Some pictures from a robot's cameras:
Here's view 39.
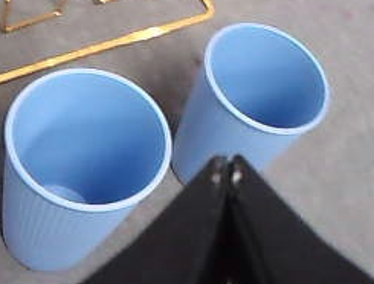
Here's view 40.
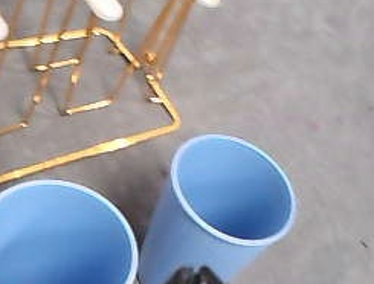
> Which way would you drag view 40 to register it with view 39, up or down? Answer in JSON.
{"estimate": "up"}
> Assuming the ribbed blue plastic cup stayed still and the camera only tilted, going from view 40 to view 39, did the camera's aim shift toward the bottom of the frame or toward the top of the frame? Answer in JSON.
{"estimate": "toward the bottom of the frame"}
